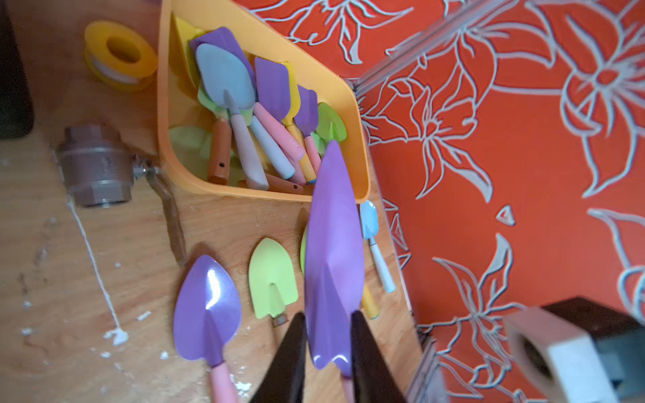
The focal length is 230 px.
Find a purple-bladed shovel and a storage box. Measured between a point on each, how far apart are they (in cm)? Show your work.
Purple-bladed shovel: pixel (207, 321), depth: about 25.6 cm
Storage box: pixel (209, 14), depth: about 29.0 cm
Difference in the image plane: about 35.1 cm
Depth difference = 29.0 - 25.6 = 3.4 cm
Total distance = sqrt(difference in the image plane^2 + depth difference^2) = sqrt(35.1^2 + 3.4^2) = 35.3 cm
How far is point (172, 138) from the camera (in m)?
0.269
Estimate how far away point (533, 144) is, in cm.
47.5
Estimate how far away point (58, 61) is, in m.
0.218
